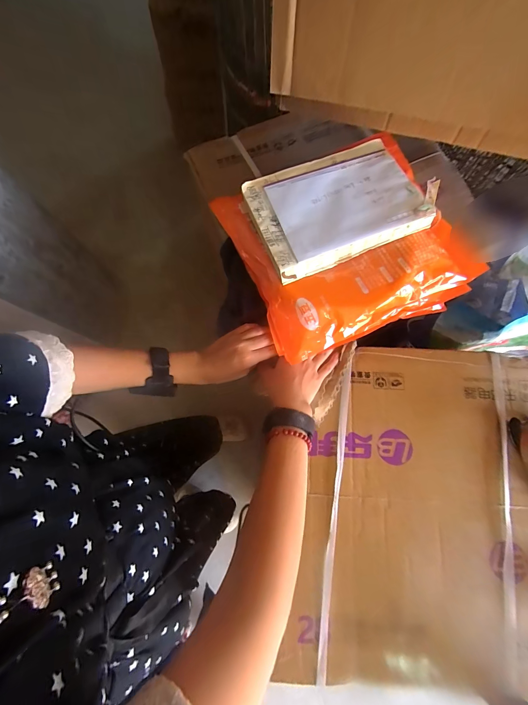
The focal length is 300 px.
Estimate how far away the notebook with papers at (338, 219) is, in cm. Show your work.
Edges: (260, 237), (413, 176)
True size ≈ 20.4 cm
Size in the image = sqrt((413 - 260)^2 + (237 - 176)^2) = 165 px
Distance from the camera = focal length * true size / size in the image = 300 * 20.4 / 165 = 37.1 cm
